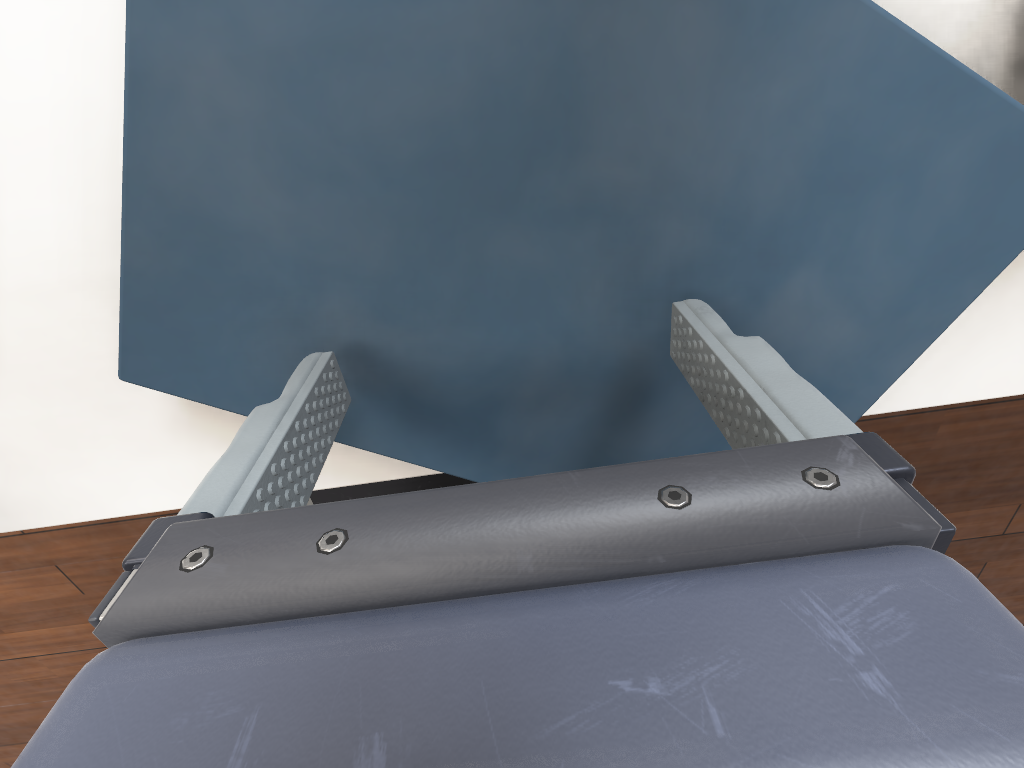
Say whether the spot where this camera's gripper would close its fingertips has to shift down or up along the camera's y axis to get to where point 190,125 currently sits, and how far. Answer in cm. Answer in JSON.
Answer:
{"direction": "up", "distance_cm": 6.3}

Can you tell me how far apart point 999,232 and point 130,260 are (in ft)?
0.944

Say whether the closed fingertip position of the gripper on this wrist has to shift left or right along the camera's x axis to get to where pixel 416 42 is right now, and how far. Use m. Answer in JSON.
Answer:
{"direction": "left", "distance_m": 0.023}

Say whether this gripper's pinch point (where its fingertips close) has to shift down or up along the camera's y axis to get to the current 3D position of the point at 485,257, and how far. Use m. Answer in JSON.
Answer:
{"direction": "up", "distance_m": 0.031}

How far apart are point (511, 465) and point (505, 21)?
0.154 meters

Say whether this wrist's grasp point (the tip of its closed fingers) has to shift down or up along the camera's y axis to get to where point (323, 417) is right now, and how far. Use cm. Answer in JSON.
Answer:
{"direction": "down", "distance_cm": 2.0}

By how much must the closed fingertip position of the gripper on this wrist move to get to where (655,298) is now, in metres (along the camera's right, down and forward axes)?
(0.053, -0.020, 0.008)

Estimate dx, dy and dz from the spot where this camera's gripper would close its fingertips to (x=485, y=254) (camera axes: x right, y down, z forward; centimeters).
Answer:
(-0.6, -3.2, -0.3)

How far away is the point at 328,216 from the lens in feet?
0.500

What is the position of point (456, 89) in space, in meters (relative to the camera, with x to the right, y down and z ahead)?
(-0.015, -0.082, 0.136)

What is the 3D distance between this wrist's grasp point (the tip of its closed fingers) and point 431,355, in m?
0.032

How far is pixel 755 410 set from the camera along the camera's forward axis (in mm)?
107

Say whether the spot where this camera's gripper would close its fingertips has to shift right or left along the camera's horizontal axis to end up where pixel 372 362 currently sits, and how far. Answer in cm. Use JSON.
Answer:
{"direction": "left", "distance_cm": 4.9}

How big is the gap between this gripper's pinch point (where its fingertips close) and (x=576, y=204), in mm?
52

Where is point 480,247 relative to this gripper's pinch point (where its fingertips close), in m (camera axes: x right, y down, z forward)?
(-0.008, -0.034, -0.004)

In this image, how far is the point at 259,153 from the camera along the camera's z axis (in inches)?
5.60

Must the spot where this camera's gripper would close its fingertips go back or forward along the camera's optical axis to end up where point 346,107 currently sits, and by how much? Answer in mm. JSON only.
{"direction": "back", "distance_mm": 26}

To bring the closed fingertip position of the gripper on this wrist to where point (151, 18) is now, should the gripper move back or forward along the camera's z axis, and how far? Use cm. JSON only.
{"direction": "back", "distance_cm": 3.9}

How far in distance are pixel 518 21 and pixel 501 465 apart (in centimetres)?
15.4

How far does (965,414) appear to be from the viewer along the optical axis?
120.3 cm
